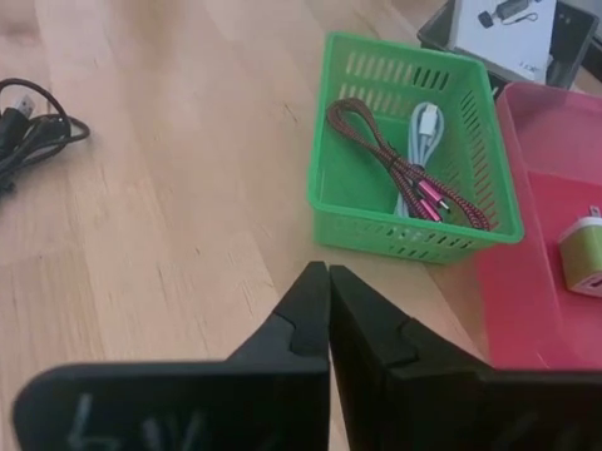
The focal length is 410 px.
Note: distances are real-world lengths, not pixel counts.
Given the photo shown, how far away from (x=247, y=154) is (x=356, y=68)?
9.9cm

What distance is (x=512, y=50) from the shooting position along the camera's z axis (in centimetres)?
32.5

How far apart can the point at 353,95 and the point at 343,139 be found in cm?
3.4

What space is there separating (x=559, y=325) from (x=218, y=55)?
11.99 inches

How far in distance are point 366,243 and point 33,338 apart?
7.08 inches

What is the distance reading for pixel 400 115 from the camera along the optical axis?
12.19 inches

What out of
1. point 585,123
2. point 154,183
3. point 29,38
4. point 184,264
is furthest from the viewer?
point 29,38

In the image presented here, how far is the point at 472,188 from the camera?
0.250 metres

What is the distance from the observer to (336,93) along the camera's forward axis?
0.979ft

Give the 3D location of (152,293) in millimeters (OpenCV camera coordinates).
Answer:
(-80, 37, 218)

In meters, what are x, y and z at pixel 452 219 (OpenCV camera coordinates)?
(0.090, -0.003, 0.243)

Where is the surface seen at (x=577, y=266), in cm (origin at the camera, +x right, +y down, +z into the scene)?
(17.0, 2.5, 25.2)

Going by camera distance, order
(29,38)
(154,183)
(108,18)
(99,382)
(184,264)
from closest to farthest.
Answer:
1. (99,382)
2. (184,264)
3. (154,183)
4. (29,38)
5. (108,18)

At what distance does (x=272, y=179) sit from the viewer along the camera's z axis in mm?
273

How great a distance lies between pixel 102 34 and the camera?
0.331 meters

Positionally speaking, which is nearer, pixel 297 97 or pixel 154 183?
pixel 154 183

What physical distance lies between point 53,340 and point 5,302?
3.4 centimetres

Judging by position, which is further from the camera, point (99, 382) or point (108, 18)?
point (108, 18)

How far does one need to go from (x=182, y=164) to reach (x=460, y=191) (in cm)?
18.2

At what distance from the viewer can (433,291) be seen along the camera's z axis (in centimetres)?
24.4

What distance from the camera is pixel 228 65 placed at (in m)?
0.332

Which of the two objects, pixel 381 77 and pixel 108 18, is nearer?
pixel 381 77

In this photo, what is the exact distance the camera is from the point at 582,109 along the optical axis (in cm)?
27.4
